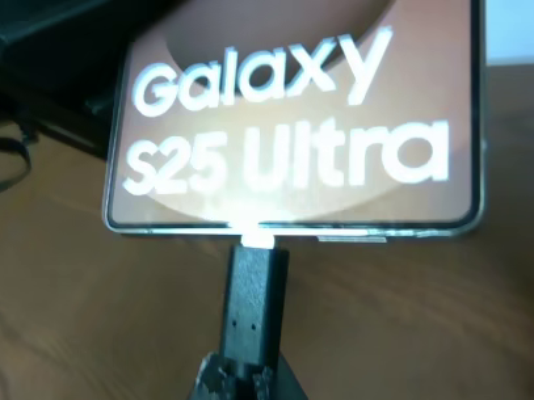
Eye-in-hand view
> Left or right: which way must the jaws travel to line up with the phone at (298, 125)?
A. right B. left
A
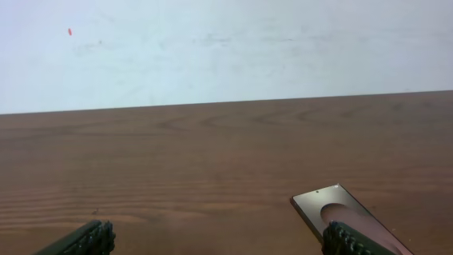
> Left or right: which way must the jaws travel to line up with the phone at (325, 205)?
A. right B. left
A
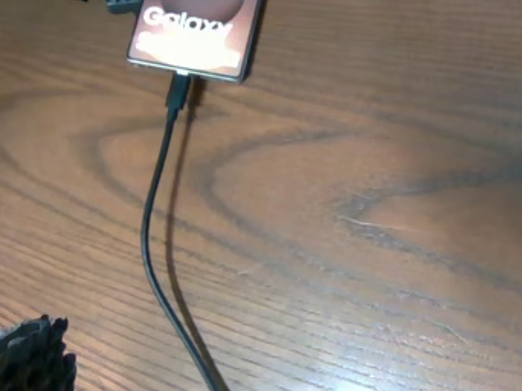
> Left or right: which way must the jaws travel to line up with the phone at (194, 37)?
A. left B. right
A
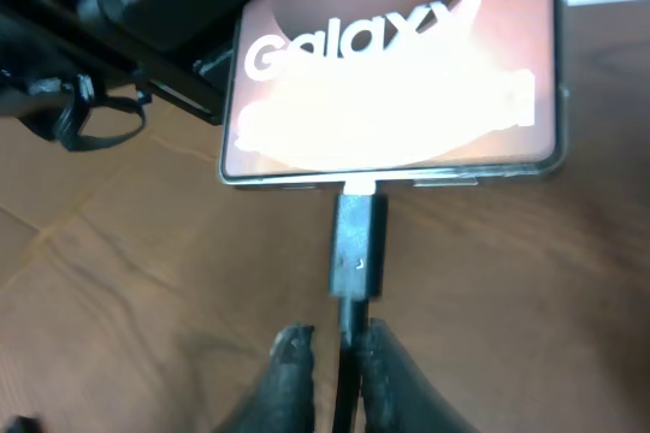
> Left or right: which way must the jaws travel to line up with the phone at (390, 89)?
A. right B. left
A
